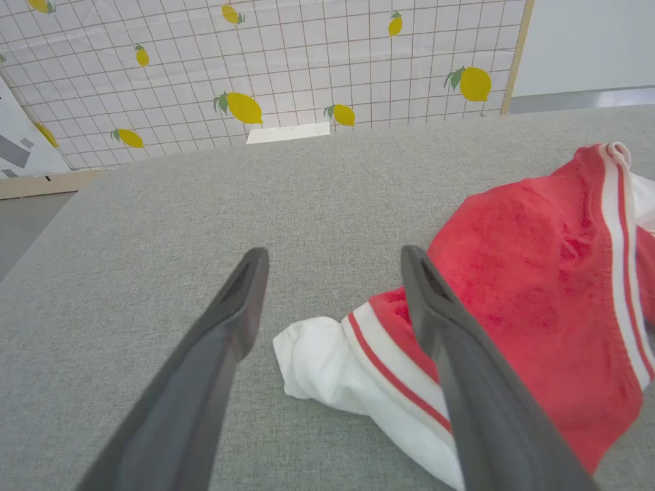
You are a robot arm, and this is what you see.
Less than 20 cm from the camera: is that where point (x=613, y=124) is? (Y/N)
N.
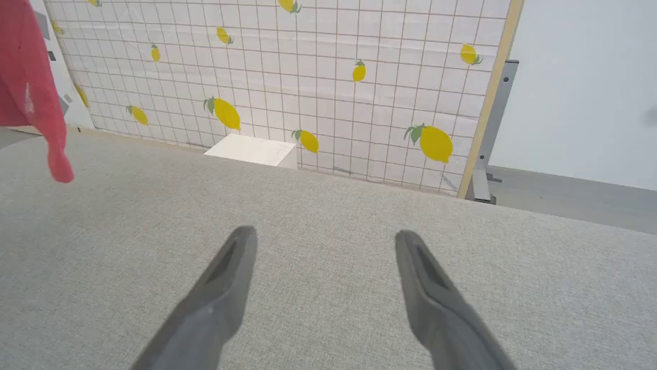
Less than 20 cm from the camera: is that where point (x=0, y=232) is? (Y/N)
N.
